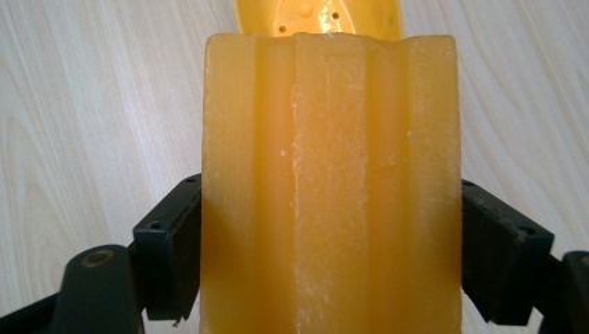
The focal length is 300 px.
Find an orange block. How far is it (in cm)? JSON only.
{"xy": [329, 183], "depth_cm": 7.6}
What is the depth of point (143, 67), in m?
0.19
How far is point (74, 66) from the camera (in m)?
0.19
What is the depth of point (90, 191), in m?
0.18
